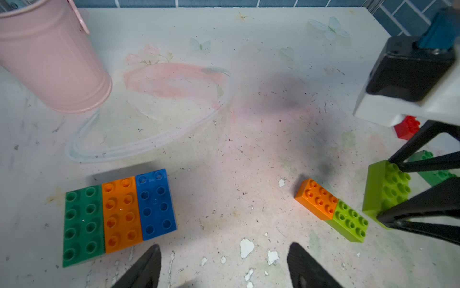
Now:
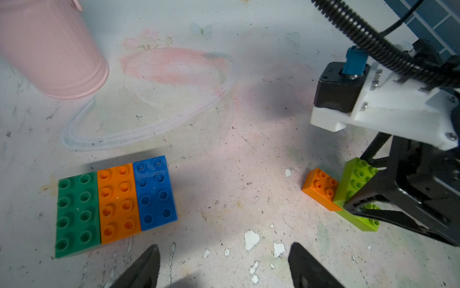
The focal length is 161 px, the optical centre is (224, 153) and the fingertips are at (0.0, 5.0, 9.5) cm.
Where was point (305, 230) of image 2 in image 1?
[298, 238]
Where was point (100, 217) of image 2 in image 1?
[105, 228]
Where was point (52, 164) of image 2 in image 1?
[58, 176]
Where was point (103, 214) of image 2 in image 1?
[107, 225]
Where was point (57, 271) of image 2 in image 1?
[61, 279]
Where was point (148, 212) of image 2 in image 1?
[149, 223]
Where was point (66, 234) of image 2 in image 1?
[73, 245]
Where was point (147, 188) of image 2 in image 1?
[149, 200]
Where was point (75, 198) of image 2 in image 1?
[81, 210]
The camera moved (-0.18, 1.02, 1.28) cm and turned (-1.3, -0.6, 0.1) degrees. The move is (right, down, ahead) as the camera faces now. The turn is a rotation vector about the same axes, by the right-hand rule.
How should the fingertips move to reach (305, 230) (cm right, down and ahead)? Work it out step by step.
Match in image 1: (298, 238)
Lens distortion: small
Without the rotation = (298, 238) rotated by (1.3, 0.6, -0.1) degrees = (299, 234)
Parallax in x = 299 - 305 = -6 px, too small to triangulate
Depth by eye ≈ 20.6 cm
Right of the camera ≈ 10.4 cm
Down from the camera ≈ 9.1 cm
From the fingertips = (right, down, depth) - fingertips = (10.4, 9.1, 20.6) - (0.0, 5.0, 9.5) = (10.4, 4.1, 11.1) cm
Between the fingers? no
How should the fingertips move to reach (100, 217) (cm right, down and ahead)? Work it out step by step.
Match in image 1: (105, 228)
Lens distortion: small
Without the rotation = (105, 228) rotated by (1.3, 0.6, -0.1) degrees = (109, 223)
Parallax in x = 109 - 100 = 9 px, too small to triangulate
Depth by eye ≈ 14.4 cm
Right of the camera ≈ -11.1 cm
Down from the camera ≈ 5.3 cm
From the fingertips = (right, down, depth) - fingertips = (-11.1, 5.3, 14.4) - (0.0, 5.0, 9.5) = (-11.1, 0.3, 4.9) cm
Between the fingers? no
